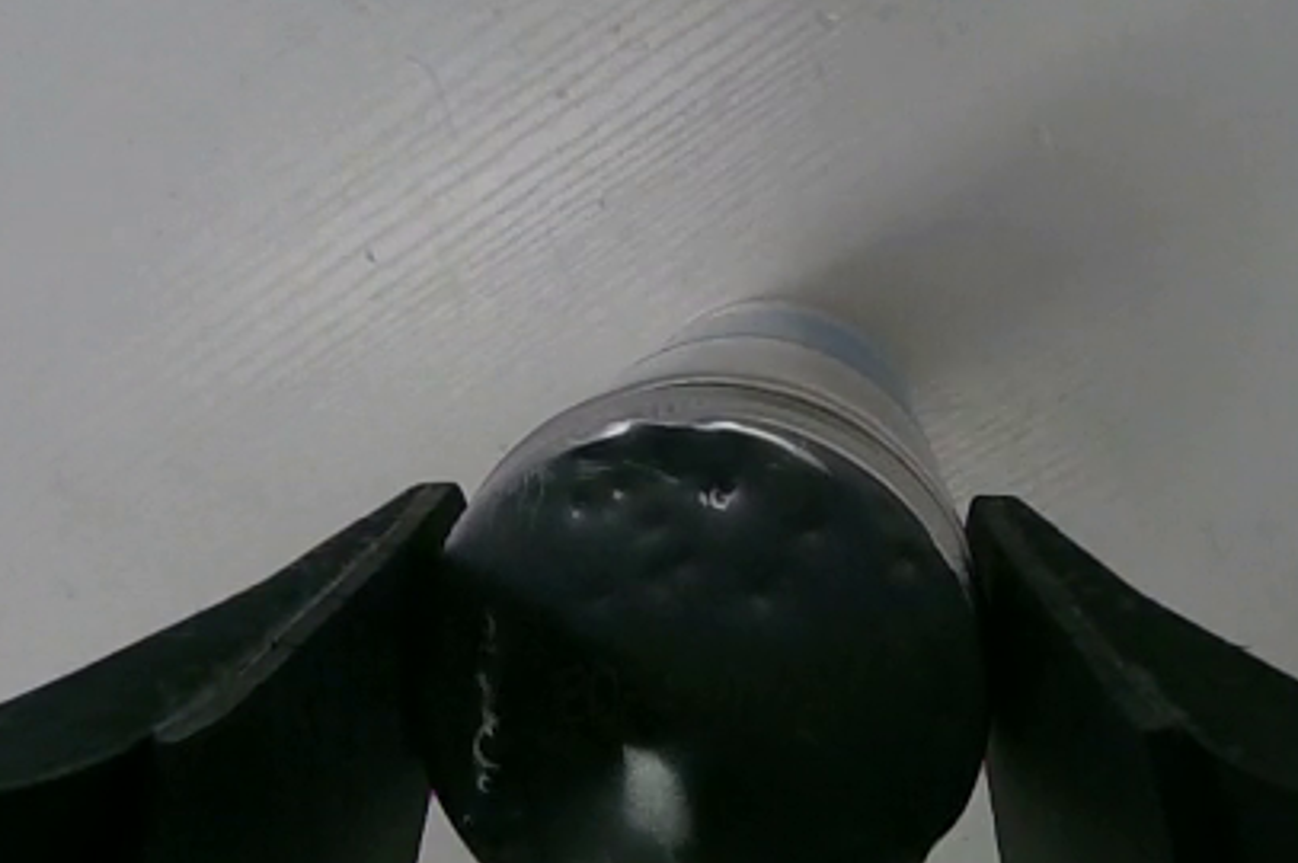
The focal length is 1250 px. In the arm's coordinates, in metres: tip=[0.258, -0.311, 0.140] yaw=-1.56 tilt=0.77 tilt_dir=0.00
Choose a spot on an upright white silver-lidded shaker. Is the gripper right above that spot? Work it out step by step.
Upright white silver-lidded shaker: pixel (714, 707)
Going straight down, the gripper lands at: (718, 517)
Offset right in the image ≈ 0.001 m
Offset up in the image ≈ -0.010 m
Image right, in the arm's axes = (cos(yaw), sin(yaw)) = (cos(-1.56), sin(-1.56)) = (0.011, -1.000)
Image up, in the arm's axes = (-sin(yaw), cos(yaw)) = (1.000, 0.011)
Move = offset right × image right + offset up × image up = 0.001 × (0.011, -1.000) + (-0.010) × (1.000, 0.011) = (-0.010, -0.001) m
New position = tip + move = (0.258, -0.311) + (-0.010, -0.001) = (0.248, -0.312) m
Length of the move = √((-0.010)² + (-0.001)²) = 0.010 m
Lined up (within 0.02 m)? 0.010 < 0.02, so yes
